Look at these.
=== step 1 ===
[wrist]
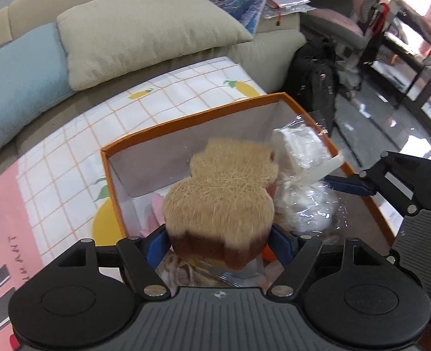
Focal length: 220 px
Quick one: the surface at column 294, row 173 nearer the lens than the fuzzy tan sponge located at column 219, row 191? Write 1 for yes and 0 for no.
0
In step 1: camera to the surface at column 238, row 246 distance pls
114 mm
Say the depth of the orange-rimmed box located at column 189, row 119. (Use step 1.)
196 mm
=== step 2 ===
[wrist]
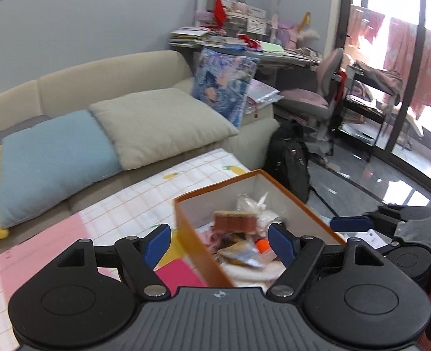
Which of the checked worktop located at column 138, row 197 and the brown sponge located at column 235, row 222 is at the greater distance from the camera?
the checked worktop
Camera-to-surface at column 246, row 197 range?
506 mm
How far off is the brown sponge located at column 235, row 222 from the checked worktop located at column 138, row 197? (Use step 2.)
290 mm
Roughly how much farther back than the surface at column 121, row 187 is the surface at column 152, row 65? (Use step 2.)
582 mm
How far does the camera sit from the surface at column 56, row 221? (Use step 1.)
240 mm
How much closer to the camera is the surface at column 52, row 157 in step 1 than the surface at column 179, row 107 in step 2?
468 mm
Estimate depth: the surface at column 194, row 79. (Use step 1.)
397 mm
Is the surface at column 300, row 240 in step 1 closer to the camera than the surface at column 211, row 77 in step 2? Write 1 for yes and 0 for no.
1
